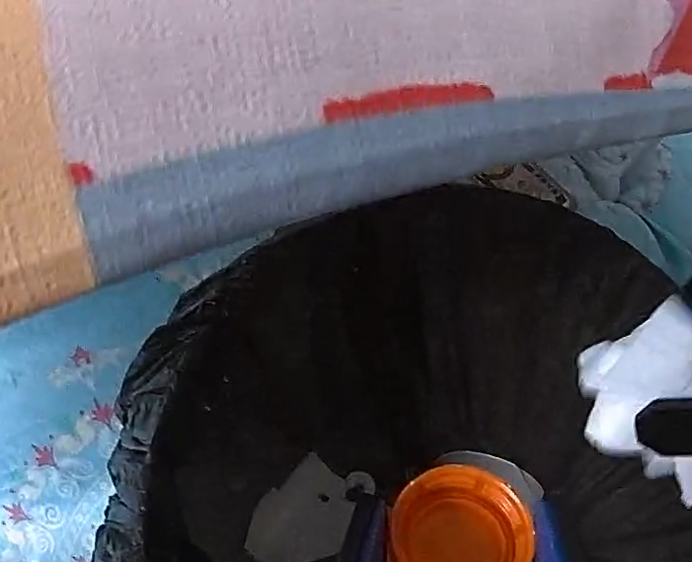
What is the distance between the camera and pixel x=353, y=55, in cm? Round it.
About 7 cm
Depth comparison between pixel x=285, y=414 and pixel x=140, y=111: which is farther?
Pixel x=285, y=414
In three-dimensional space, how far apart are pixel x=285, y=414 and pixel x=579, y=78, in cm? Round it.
About 16 cm
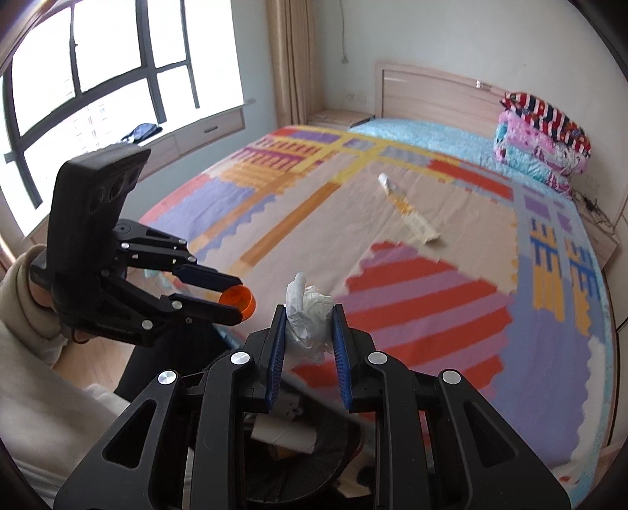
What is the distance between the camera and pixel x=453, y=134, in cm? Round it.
About 137 cm
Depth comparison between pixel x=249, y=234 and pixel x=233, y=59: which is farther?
Pixel x=233, y=59
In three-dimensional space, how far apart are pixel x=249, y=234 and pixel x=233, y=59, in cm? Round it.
About 173 cm
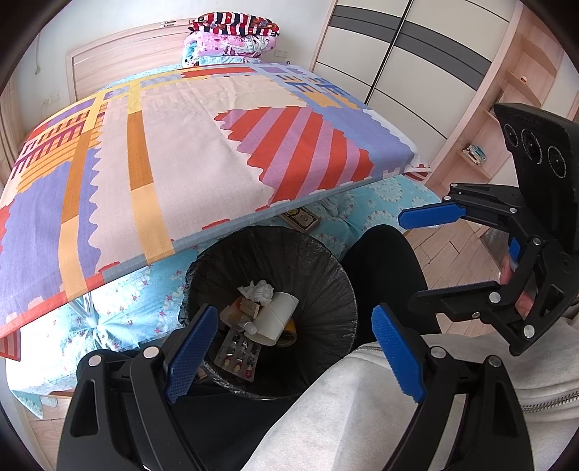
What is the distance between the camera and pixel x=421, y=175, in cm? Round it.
About 45 cm
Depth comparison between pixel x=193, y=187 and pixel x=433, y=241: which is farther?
Pixel x=433, y=241
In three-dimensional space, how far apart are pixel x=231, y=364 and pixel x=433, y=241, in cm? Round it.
About 159 cm
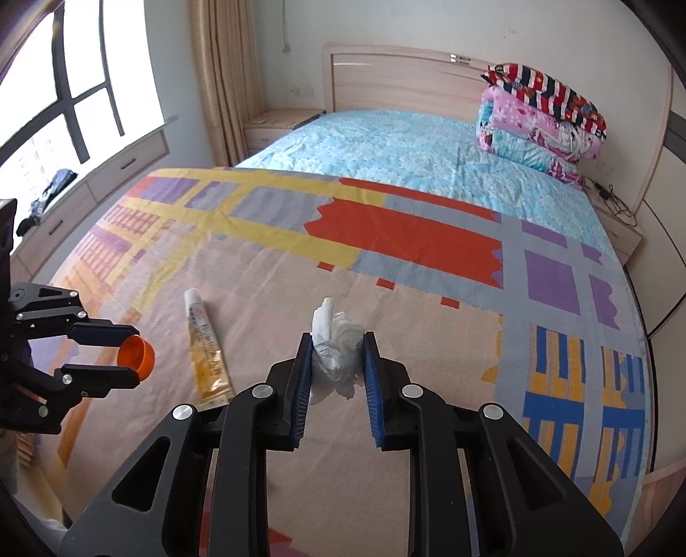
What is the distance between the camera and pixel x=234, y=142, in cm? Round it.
About 153 cm
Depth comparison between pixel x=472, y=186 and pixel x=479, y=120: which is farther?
Pixel x=479, y=120
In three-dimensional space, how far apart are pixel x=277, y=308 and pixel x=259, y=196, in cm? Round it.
About 16 cm
